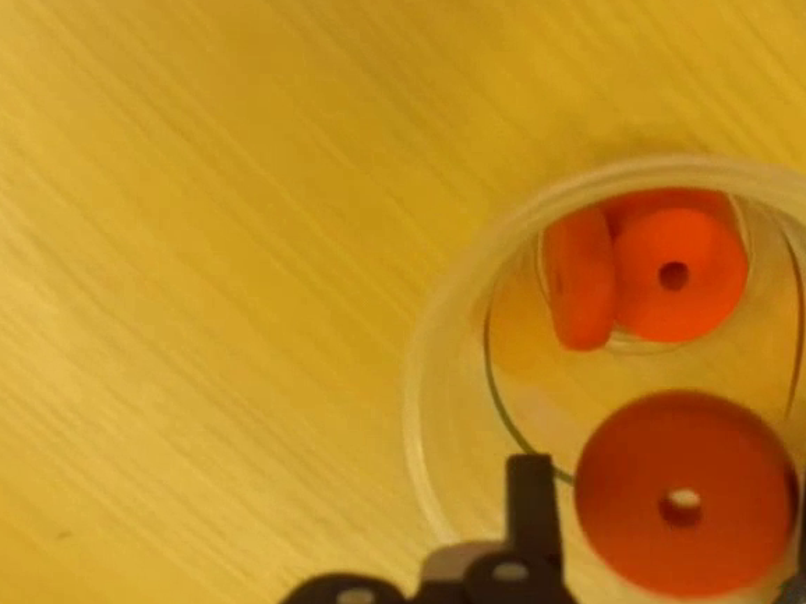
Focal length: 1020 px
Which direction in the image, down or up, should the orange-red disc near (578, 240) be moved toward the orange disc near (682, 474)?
down

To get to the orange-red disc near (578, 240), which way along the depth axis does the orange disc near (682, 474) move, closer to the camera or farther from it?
farther

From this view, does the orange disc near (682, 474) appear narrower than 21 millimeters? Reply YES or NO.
NO

